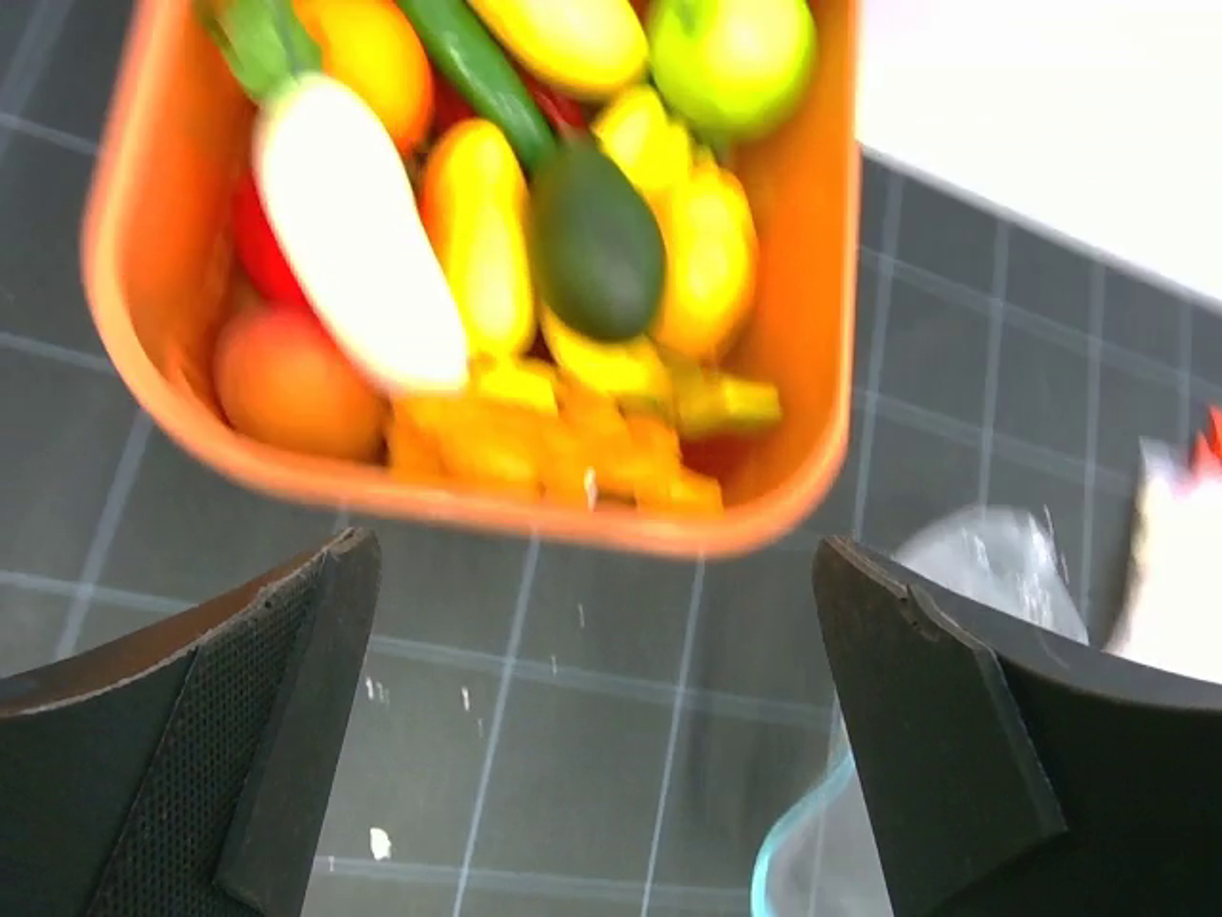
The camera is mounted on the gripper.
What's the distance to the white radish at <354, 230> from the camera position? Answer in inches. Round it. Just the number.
11
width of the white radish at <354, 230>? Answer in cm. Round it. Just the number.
5
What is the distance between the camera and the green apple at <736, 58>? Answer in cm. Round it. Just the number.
35
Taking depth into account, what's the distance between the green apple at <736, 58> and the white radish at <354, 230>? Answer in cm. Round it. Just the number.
20
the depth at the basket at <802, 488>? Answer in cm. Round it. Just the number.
29
